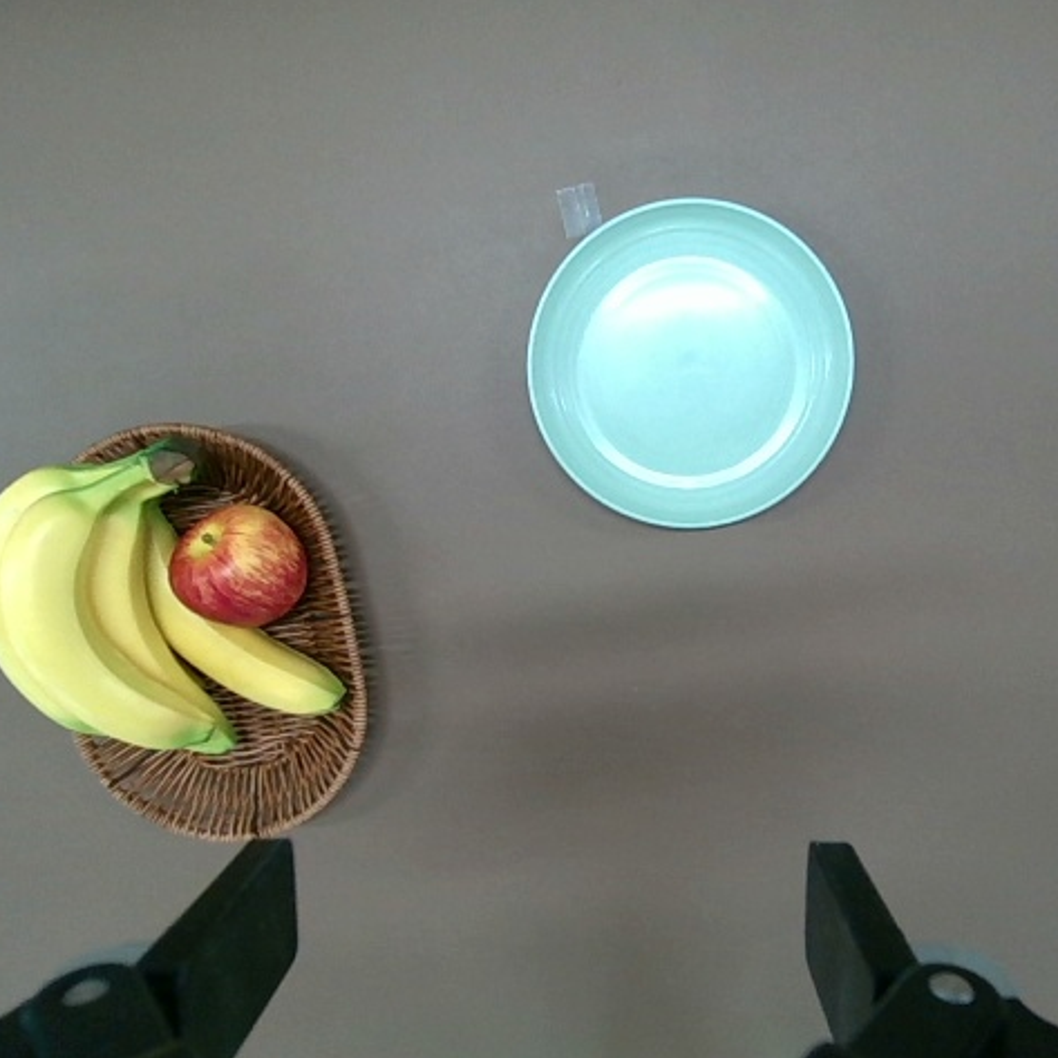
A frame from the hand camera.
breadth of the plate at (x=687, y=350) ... 19.7 cm
